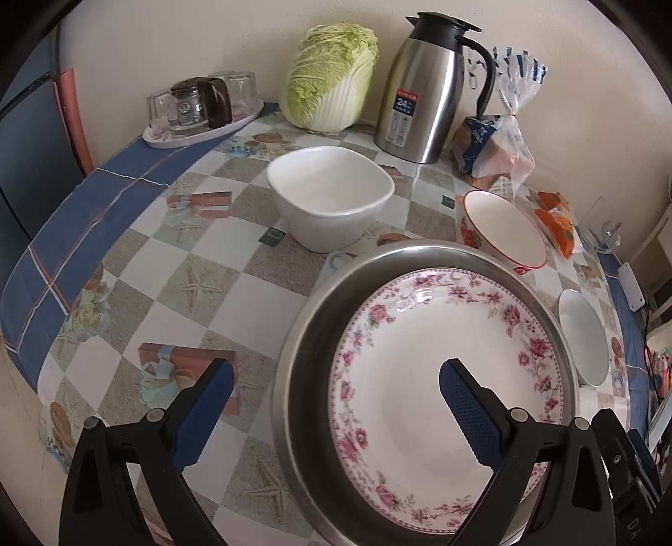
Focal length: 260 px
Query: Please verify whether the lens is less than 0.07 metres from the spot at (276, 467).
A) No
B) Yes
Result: A
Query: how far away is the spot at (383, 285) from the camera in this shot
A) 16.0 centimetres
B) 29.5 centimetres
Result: A
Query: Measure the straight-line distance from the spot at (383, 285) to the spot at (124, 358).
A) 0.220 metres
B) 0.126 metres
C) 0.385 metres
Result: A
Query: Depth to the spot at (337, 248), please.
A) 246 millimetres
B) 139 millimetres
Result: A
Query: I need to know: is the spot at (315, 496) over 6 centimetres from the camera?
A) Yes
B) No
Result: A
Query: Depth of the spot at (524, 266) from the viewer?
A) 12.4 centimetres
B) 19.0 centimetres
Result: B
